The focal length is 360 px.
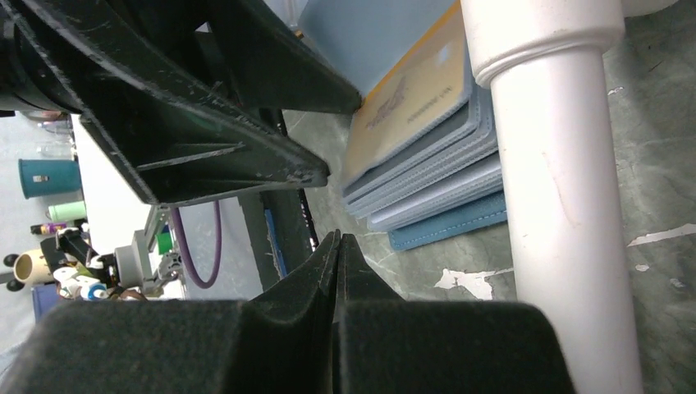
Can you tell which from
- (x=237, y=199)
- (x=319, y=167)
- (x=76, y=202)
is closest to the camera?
(x=319, y=167)

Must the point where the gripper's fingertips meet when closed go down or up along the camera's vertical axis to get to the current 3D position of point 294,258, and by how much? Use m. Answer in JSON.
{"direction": "down", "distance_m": 0.036}

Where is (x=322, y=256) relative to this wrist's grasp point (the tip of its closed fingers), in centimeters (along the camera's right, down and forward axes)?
(-0.4, 0.0, -3.8)

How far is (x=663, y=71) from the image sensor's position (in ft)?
0.350

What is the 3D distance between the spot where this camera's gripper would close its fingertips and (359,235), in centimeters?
8.7

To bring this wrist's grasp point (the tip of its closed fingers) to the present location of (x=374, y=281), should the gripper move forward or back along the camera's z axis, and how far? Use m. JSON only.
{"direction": "back", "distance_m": 0.059}

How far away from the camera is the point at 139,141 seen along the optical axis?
0.148 m

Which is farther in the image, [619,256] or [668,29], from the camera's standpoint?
[668,29]

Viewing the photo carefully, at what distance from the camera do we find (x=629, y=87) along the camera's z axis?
0.113 m

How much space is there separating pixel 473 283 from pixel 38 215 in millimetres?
2799

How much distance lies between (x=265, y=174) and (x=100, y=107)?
0.217 feet

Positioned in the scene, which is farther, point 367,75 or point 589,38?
point 367,75

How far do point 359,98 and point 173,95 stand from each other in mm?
98

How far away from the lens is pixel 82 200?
223.0 centimetres

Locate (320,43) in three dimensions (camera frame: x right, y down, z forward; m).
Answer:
(-0.022, -0.099, 0.232)

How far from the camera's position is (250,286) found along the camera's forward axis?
39.6 cm

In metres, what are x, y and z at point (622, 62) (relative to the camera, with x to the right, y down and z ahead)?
(0.087, -0.043, 0.114)

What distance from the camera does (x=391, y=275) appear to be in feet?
0.707

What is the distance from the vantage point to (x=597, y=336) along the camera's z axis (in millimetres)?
79

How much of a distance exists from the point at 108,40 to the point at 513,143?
131 mm

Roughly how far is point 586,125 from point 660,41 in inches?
2.31

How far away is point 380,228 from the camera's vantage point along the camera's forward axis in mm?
182

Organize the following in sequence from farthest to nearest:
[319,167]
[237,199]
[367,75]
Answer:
[237,199] → [367,75] → [319,167]

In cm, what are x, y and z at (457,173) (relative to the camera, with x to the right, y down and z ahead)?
(4.1, -0.9, 14.2)

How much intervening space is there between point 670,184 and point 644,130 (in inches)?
0.71

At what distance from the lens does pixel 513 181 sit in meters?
0.090

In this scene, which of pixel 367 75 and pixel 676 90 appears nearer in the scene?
pixel 676 90
